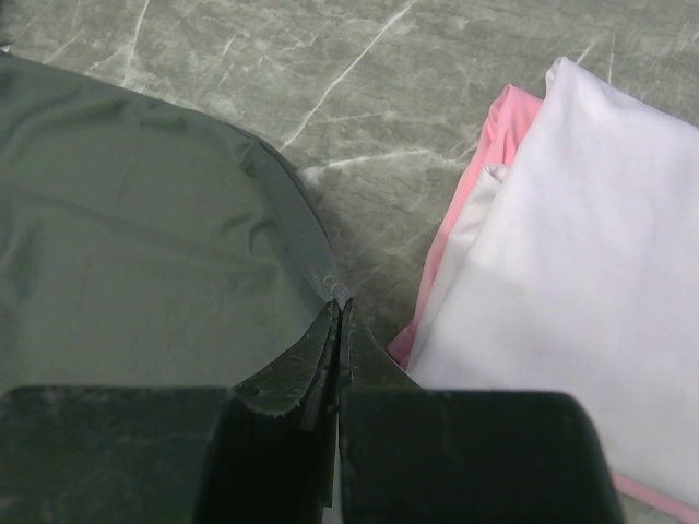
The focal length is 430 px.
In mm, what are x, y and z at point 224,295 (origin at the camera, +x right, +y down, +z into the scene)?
(-88, 23, 283)

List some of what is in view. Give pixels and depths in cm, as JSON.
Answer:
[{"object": "folded white shirt", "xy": [590, 284], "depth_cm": 23.6}, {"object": "grey shirt", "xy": [142, 240], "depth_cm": 28.4}]

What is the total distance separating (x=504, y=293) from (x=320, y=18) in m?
0.218

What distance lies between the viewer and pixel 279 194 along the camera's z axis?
0.276 m

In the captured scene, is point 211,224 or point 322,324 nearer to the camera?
point 322,324

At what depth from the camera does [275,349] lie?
0.929ft

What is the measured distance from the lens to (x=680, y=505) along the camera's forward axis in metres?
0.251

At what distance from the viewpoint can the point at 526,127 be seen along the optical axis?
0.258m

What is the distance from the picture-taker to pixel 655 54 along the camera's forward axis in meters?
0.284

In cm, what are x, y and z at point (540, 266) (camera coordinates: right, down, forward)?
(10.0, 0.4, 23.5)

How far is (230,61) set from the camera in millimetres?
292

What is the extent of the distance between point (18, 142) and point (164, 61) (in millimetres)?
112

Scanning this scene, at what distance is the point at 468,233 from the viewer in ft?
0.842

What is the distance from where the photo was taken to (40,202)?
286mm

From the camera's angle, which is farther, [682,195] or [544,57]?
[544,57]

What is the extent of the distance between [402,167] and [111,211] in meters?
0.196

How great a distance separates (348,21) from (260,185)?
0.417 ft
